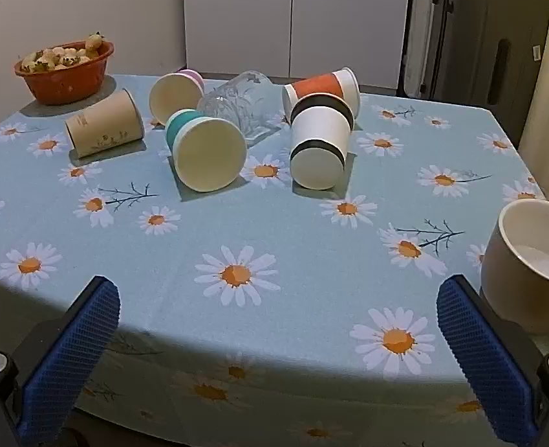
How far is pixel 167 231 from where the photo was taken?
0.353m

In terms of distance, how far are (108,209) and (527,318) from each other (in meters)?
0.380

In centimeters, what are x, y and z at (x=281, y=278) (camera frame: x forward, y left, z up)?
(31.3, -0.6, -4.3)

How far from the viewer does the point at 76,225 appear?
0.352 meters

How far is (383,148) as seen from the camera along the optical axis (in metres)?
0.480

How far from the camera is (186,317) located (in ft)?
0.920

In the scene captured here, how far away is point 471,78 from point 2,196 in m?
1.273

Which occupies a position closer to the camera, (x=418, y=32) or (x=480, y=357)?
(x=480, y=357)

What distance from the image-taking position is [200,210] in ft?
1.242

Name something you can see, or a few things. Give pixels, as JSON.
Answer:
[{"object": "beige mug", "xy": [544, 265]}]

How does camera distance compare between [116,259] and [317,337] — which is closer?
[317,337]

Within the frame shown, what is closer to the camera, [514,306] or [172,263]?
[514,306]

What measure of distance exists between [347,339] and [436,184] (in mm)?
235

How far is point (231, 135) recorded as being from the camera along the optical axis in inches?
15.08

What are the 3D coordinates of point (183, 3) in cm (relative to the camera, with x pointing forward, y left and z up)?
(165.9, 44.4, 104.1)

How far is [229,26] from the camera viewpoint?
1642mm

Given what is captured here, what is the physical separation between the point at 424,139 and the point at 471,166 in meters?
0.080

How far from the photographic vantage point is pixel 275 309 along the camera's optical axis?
0.945 ft
